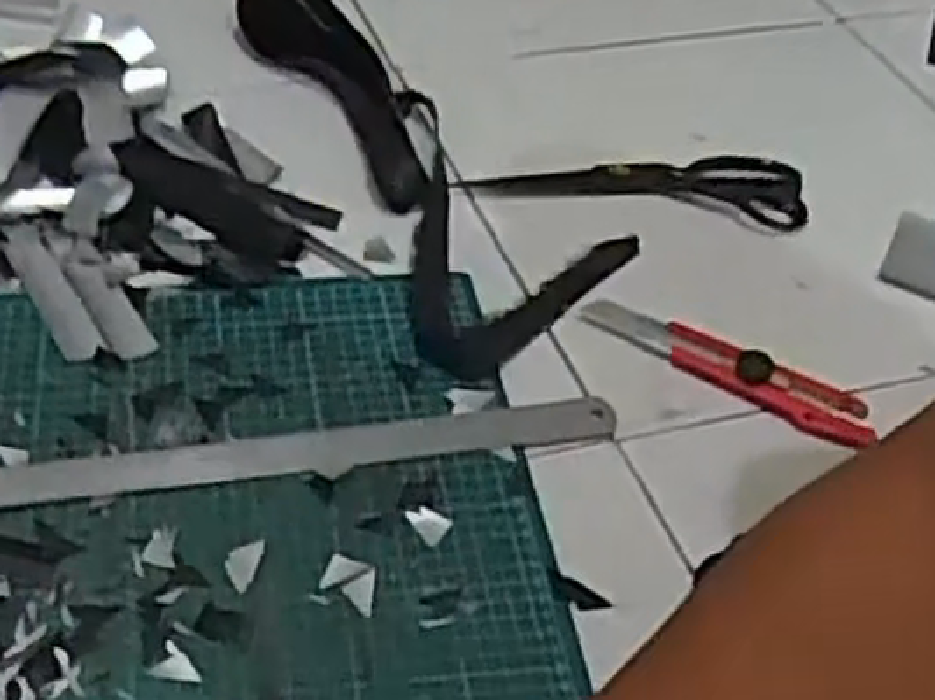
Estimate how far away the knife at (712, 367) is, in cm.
76.1
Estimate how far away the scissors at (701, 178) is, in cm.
89.3
